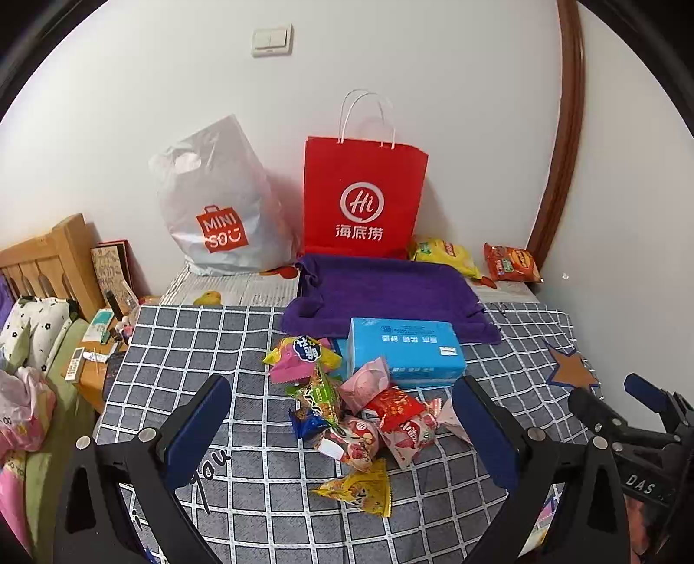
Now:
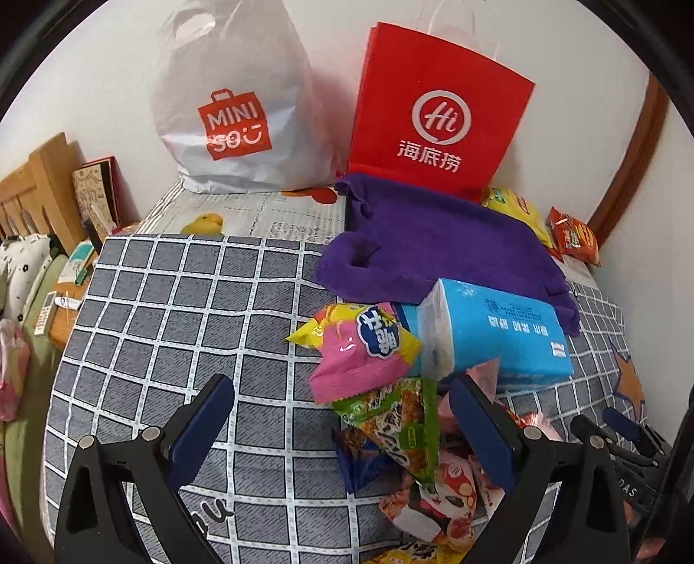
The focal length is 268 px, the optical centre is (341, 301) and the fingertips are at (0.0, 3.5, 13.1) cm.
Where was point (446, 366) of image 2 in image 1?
[352, 368]
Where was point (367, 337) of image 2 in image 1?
[298, 350]
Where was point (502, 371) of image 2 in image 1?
[393, 367]
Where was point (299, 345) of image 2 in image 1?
[270, 365]
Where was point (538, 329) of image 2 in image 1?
[427, 339]
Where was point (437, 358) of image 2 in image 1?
[351, 364]
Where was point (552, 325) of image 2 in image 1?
[445, 335]
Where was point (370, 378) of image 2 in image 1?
[302, 371]
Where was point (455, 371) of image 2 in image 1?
[355, 369]
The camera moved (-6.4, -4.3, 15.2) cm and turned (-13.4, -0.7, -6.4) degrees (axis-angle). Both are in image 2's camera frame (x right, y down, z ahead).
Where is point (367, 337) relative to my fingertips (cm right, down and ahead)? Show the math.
Match in image 1: (298, 350)
Lens distortion: small
Corrected for the turn = (298, 350) rotated by (13.4, 0.7, 6.4) degrees = (300, 282)
Parallax in x = 300 − 367 = -67 px
Pixels from centre = 300 − 341 = -41 px
Depth = (focal length × move right − pixels from centre × move ahead) ÷ parallax = (268 × (-6.4) − (-41) × 15.2) ÷ (-67) = (-1715.2 − (-623.2)) ÷ (-67) = -1092 ÷ (-67) = 16.3 cm
Right of the camera = (x − centre x) × depth ÷ focal length = (367 − 341) × 16.3 ÷ 268 = 1.6 cm
Down from the camera = (y − centre y) × depth ÷ focal length = (337 − 301) × 16.3 ÷ 268 = 2.2 cm
Offset = (right, down, depth) − fingertips = (1.6, 2.2, 16.3) − (0.0, 3.5, 13.1) = (1.6, -1.3, 3.2) cm
Would the fingertips close on that exact spot? no
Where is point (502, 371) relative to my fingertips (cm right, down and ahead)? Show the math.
Match in image 1: (393, 367)
Lens distortion: too large to triangulate
Depth by eye ≈ 17.6 cm
Right of the camera ≈ 12.6 cm
Down from the camera ≈ 5.4 cm
Offset = (right, down, depth) − fingertips = (12.6, 5.4, 17.6) − (0.0, 3.5, 13.1) = (12.6, 1.9, 4.5) cm
Would the fingertips close on that exact spot? no
